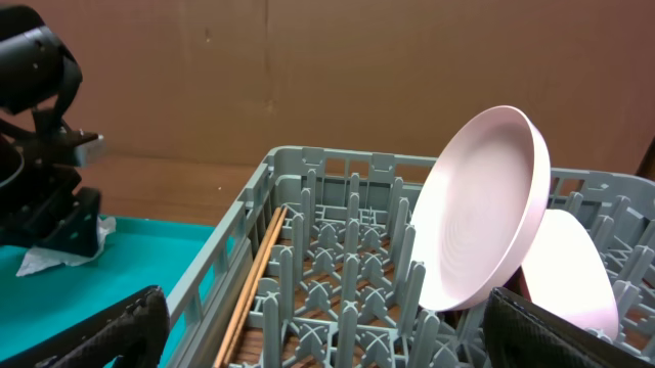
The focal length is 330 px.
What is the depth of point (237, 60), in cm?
55.5
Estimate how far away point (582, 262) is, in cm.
21.6
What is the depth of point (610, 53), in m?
0.500
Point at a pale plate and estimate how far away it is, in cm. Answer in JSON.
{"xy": [481, 204], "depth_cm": 28.6}
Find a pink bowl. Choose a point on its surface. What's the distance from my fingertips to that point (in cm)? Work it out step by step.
Where the fingertips would meet: at (323, 304), depth ≈ 9.5 cm
Pink bowl: at (568, 271), depth ≈ 21.4 cm
Forward = object depth - fingertip depth = 21.4 - 9.5 = 11.9 cm
Right of the fingertips ≈ 15.9 cm
Down from the fingertips ≈ 2.3 cm
Total distance = √(forward² + right² + down²) = √(11.9² + 15.9² + 2.3²) = 20.0 cm
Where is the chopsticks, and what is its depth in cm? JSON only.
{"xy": [256, 271], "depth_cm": 33.4}
